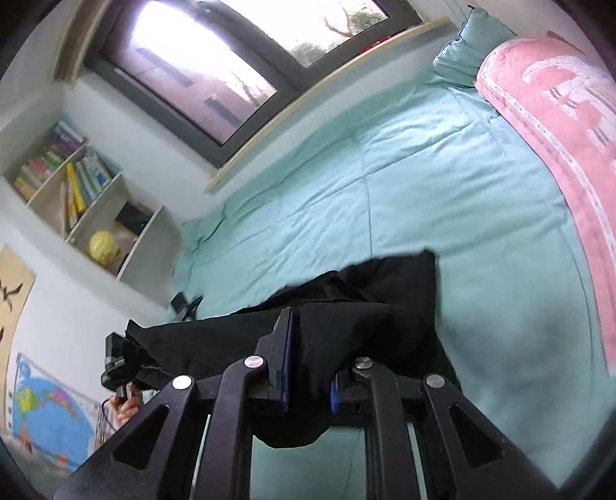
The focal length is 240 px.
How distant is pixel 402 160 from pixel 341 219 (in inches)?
9.40

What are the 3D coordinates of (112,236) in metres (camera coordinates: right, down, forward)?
(-1.047, -0.100, 0.955)

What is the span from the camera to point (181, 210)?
4.445 ft

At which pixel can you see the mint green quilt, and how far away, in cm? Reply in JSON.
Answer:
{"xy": [443, 185], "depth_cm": 43.7}

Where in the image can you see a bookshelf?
(77, 192)

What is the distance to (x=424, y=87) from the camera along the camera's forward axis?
1.923 ft

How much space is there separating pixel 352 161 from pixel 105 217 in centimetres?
143.6

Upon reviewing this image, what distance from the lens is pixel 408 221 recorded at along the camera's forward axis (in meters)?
0.464

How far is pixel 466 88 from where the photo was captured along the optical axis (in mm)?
467

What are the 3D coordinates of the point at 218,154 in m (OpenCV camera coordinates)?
(-0.487, -0.555, 1.148)

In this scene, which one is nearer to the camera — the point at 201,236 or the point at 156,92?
the point at 156,92

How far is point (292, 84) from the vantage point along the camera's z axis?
855 millimetres

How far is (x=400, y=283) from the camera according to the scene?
38.9 cm

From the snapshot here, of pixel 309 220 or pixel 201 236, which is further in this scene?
pixel 201 236

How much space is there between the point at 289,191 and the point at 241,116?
51.5 cm

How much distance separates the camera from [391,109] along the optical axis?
668mm

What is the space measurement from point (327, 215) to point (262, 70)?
77.2 cm

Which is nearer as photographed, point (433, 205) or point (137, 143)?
point (433, 205)

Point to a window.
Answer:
(239, 50)

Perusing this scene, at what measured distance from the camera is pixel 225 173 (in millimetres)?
1121
